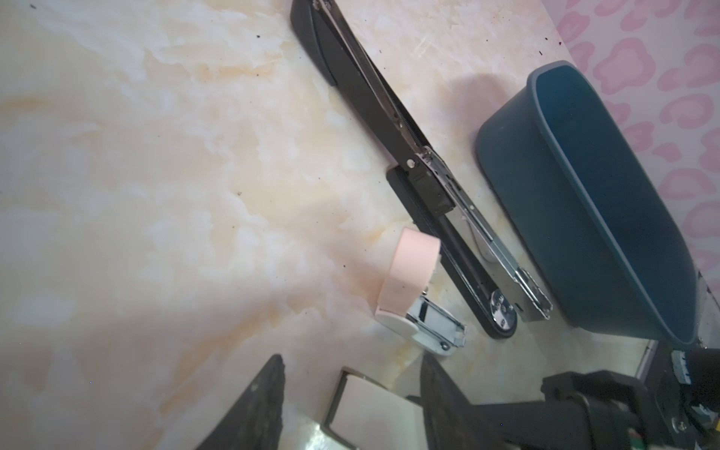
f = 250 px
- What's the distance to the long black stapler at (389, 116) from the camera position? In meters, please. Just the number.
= 0.176
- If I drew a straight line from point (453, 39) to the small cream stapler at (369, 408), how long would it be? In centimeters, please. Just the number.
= 36.3
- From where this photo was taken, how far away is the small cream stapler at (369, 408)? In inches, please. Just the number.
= 4.5
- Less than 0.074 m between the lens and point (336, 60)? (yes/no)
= no
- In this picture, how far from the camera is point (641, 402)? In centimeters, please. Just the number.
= 11.1
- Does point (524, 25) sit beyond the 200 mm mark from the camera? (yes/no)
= yes
